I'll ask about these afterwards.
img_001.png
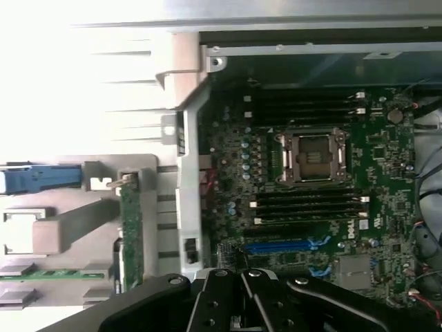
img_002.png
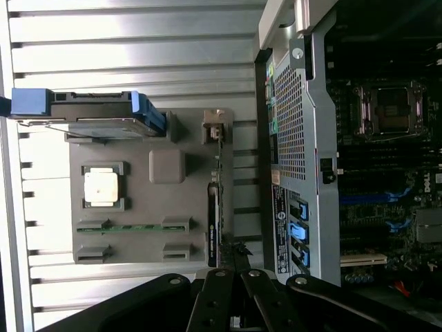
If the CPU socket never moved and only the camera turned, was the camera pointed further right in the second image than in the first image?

No.

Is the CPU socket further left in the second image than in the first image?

No.

